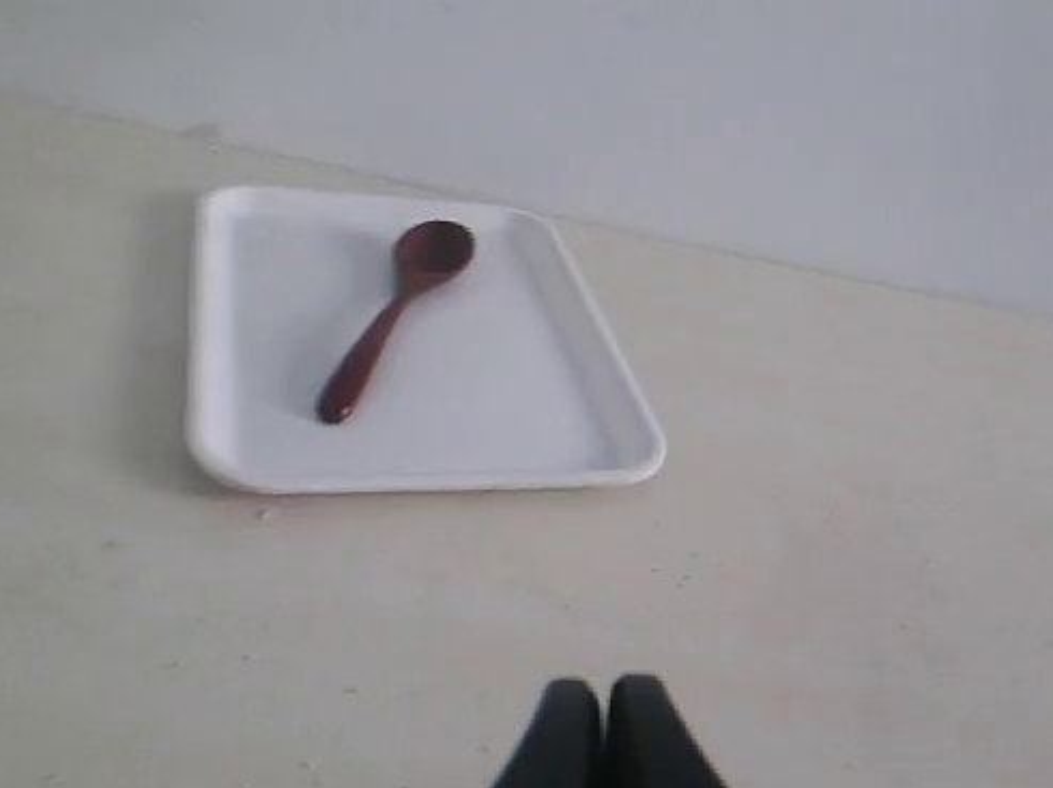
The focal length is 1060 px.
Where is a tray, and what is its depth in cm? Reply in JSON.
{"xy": [510, 419], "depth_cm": 47.4}
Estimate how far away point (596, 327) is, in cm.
54.2
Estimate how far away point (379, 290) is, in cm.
54.2
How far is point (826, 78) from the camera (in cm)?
60.5
